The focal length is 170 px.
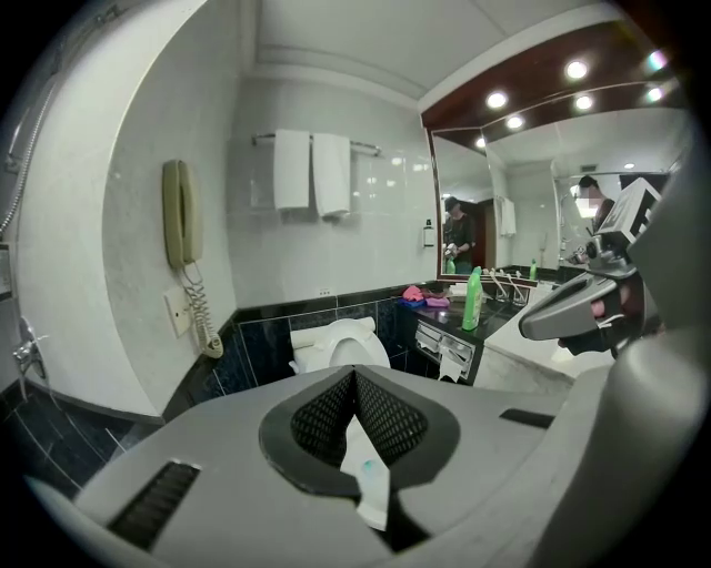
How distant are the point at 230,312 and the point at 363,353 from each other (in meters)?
0.554

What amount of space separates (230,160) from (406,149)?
3.111 ft

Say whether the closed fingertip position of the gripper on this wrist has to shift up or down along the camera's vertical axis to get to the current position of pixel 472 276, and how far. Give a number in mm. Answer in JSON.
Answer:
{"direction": "up", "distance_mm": 75}

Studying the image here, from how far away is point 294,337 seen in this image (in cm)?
70.5

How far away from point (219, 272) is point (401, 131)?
1.229 meters

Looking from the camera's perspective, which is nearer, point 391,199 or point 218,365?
point 218,365

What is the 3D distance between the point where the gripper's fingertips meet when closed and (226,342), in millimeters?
586

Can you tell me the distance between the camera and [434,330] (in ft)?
2.299

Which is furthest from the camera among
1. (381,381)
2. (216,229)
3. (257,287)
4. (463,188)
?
(463,188)

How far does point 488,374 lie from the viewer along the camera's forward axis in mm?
467

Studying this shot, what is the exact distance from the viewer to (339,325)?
0.616m

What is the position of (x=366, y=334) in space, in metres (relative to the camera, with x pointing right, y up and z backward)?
(0.047, -0.207, -0.652)

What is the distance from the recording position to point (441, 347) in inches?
25.90

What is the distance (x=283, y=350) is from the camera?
757mm

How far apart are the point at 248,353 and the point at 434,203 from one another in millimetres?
1376

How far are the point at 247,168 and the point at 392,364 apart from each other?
135.7cm

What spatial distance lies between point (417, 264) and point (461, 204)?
588mm

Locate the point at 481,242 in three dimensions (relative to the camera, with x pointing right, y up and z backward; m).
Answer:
(0.926, 0.295, -1.034)

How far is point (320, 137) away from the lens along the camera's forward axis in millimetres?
585

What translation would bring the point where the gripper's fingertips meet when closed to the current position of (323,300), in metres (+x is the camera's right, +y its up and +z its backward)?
(-0.153, -0.030, -0.684)

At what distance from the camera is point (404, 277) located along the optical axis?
0.967m

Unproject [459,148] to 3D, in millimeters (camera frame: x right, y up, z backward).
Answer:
(829, 1066, -982)

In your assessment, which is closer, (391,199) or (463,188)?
(391,199)

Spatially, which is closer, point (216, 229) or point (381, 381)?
point (381, 381)

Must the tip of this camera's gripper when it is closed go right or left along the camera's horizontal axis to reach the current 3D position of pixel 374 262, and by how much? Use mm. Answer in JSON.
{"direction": "right", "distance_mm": 101}

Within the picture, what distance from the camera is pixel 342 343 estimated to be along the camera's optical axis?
625 millimetres

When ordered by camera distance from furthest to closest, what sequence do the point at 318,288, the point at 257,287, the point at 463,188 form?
1. the point at 463,188
2. the point at 318,288
3. the point at 257,287
